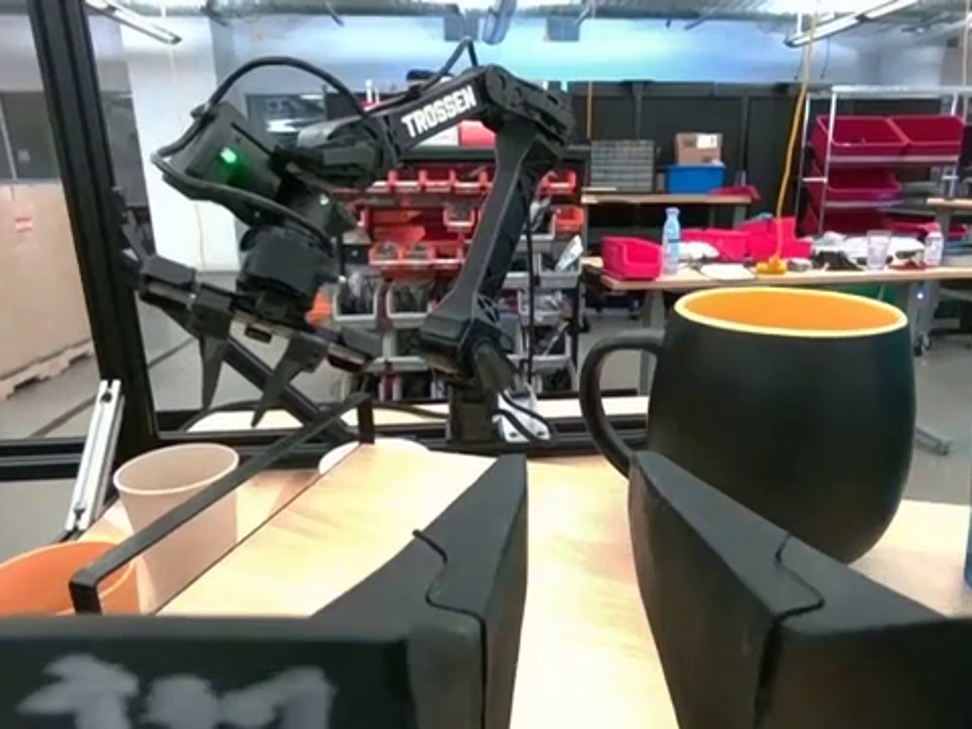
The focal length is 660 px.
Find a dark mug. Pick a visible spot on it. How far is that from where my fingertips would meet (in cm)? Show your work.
Where the fingertips would meet: at (577, 477), depth ≈ 10.9 cm
Dark mug: at (782, 393), depth ≈ 22.4 cm
Ahead = object depth - fingertip depth = 22.4 - 10.9 = 11.5 cm
Right of the fingertips ≈ 8.1 cm
Down from the fingertips ≈ -0.9 cm
Straight-line distance = sqrt(ahead^2 + right^2 + down^2) = sqrt(11.5^2 + 8.1^2 + (-0.9)^2) = 14.1 cm
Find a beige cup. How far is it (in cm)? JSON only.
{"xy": [171, 472], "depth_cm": 47.0}
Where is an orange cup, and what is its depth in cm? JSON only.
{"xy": [21, 588], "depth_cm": 36.5}
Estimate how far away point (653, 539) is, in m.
0.090
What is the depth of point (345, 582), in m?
0.269
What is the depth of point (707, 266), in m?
2.454
